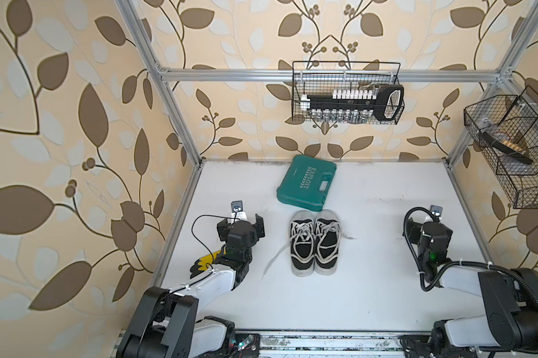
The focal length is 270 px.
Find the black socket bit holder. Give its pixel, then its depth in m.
(384, 103), 0.856 m
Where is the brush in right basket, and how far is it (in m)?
(501, 141), 0.761 m
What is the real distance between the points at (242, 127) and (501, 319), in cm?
101.8
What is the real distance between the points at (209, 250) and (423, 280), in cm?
56.9
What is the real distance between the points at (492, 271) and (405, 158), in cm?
82.0
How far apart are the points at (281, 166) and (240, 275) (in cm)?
63.8
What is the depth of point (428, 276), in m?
0.691
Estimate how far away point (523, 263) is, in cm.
86.2
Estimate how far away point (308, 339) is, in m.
0.779
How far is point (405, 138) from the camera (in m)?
1.167
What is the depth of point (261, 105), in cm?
104.0
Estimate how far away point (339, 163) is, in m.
1.231
